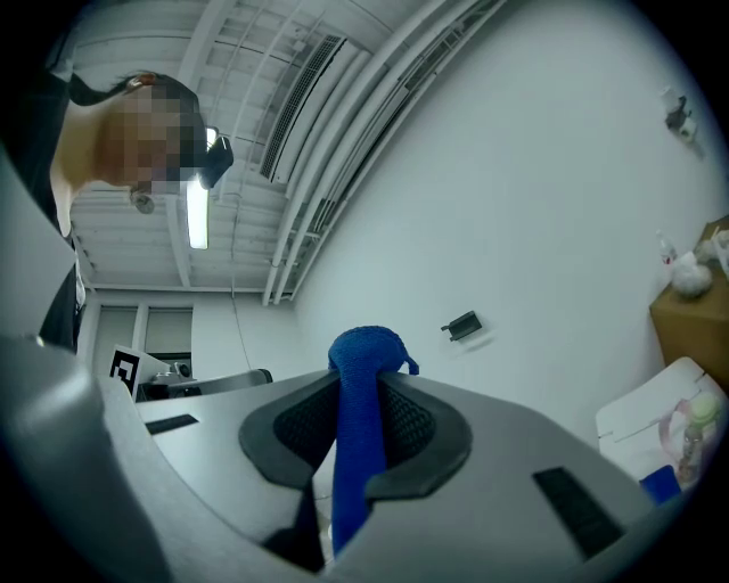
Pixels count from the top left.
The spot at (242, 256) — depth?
Roughly 2.07 metres.
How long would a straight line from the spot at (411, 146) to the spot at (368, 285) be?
Roughly 1.16 metres.
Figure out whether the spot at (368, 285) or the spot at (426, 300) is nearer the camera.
The spot at (426, 300).
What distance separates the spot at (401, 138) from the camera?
Roughly 1.13 metres.
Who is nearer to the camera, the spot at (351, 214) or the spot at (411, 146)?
The spot at (411, 146).
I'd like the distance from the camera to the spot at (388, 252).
Roughly 1.26 metres.
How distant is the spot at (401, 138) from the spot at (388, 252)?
Roughly 0.97 metres.
